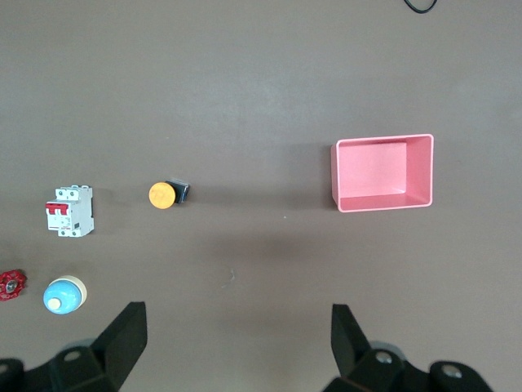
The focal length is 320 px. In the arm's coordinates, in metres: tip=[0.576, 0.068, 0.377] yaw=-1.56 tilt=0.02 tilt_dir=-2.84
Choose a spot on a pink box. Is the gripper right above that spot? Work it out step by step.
Pink box: pixel (383, 200)
Spot straight below the gripper: (253, 201)
Offset right in the image ~ 0.213 m
Offset up in the image ~ 0.005 m
Image right, in the arm's axes = (cos(yaw), sin(yaw)) = (cos(-1.56), sin(-1.56)) = (0.011, -1.000)
Image up, in the arm's axes = (-sin(yaw), cos(yaw)) = (1.000, 0.011)
Move = offset right * image right + offset up * image up = 0.213 * (0.011, -1.000) + 0.005 * (1.000, 0.011) = (0.007, -0.213) m
Target = tip + move = (0.576, 0.068) + (0.007, -0.213) = (0.583, -0.145) m
Distance to move = sqrt(0.007**2 + (-0.213)**2) = 0.213 m
Lined up (within 0.02 m)? 0.213 >= 0.02, so no
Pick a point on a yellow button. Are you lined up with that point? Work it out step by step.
Yellow button: pixel (161, 194)
Spot straight below the gripper: (253, 201)
Offset right in the image ~ -0.132 m
Offset up in the image ~ 0.023 m
Image right, in the arm's axes = (cos(yaw), sin(yaw)) = (cos(-1.56), sin(-1.56)) = (0.011, -1.000)
Image up, in the arm's axes = (-sin(yaw), cos(yaw)) = (1.000, 0.011)
Move = offset right * image right + offset up * image up = -0.132 * (0.011, -1.000) + 0.023 * (1.000, 0.011) = (0.022, 0.132) m
Target = tip + move = (0.576, 0.068) + (0.022, 0.132) = (0.598, 0.200) m
Distance to move = sqrt(0.022**2 + 0.132**2) = 0.134 m
Lined up (within 0.02 m)? 0.134 >= 0.02, so no
